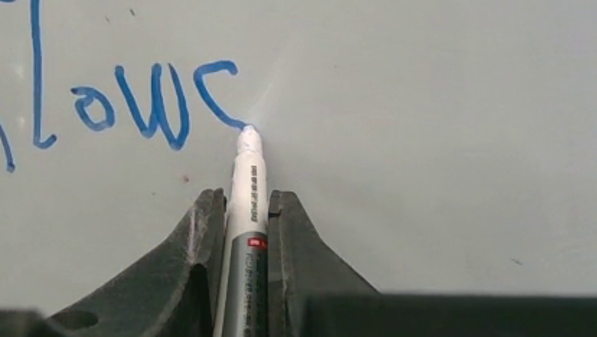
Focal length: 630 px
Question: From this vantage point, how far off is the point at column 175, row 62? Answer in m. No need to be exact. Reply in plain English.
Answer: The point at column 175, row 62 is at a depth of 0.20 m.

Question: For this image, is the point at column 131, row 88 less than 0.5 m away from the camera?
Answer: yes

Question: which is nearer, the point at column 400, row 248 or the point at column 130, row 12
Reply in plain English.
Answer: The point at column 400, row 248 and the point at column 130, row 12 differ in depth, and the closer of them is the point at column 130, row 12.

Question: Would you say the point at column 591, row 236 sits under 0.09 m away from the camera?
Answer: no

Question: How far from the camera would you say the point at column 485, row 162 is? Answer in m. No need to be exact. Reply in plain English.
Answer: Looking through the camera, the point at column 485, row 162 is about 0.21 m away.

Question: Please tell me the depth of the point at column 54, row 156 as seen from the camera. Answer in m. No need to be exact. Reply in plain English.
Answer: From the viewpoint of this photo, the point at column 54, row 156 is 0.22 m away.

